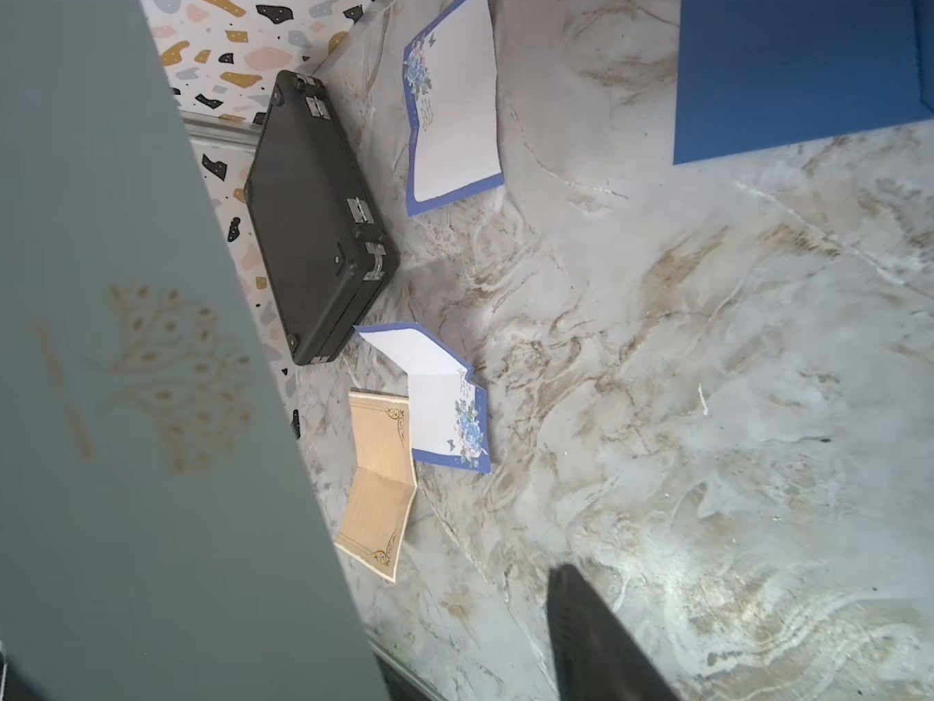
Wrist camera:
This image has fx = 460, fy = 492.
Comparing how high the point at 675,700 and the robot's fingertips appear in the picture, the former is lower.
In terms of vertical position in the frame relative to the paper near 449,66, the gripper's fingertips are further down.
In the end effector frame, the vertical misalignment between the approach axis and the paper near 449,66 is 95 millimetres up.
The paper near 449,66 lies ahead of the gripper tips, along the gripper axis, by 425 millimetres.
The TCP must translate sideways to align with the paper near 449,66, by 15 millimetres to the right.
